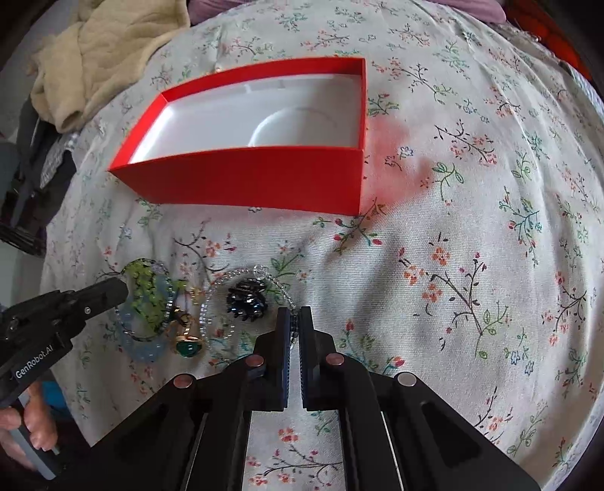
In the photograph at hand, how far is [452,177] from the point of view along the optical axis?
0.391 feet

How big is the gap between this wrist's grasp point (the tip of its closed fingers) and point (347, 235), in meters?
0.056

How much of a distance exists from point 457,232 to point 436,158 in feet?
0.182

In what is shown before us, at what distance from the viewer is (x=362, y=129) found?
0.280 ft

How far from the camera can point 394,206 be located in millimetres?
124

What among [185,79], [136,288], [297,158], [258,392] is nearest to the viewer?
[258,392]

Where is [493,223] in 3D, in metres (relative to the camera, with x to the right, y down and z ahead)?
(0.125, -0.020, 0.106)

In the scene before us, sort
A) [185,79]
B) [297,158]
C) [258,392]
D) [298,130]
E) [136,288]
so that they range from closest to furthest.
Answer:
1. [258,392]
2. [297,158]
3. [298,130]
4. [136,288]
5. [185,79]

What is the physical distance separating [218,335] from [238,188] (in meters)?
0.090

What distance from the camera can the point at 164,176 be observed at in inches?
4.99

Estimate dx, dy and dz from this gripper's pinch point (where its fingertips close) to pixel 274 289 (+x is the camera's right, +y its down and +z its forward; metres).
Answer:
(-0.013, -0.017, 0.004)

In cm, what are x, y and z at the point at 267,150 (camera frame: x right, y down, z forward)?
(-1.2, -4.6, 9.3)

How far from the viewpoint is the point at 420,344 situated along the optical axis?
0.339 feet

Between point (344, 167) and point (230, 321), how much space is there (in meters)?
0.108

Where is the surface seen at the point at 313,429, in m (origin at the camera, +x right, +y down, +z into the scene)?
(0.010, 0.097, 0.103)

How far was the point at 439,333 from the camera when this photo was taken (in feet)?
0.335

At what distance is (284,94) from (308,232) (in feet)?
0.327

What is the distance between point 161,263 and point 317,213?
4.76 inches

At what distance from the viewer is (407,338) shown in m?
0.106

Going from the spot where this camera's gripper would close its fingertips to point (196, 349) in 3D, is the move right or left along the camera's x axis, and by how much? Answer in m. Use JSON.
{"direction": "left", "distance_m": 0.063}

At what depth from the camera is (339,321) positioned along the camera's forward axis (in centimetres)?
11.9

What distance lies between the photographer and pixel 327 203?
4.99 inches

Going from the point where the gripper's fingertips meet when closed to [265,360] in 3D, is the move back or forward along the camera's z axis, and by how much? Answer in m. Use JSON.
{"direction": "back", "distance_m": 0.053}

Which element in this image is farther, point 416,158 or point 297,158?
point 416,158

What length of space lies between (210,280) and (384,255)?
107 mm

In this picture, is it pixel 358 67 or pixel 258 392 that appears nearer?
pixel 258 392

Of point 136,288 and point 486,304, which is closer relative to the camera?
point 486,304
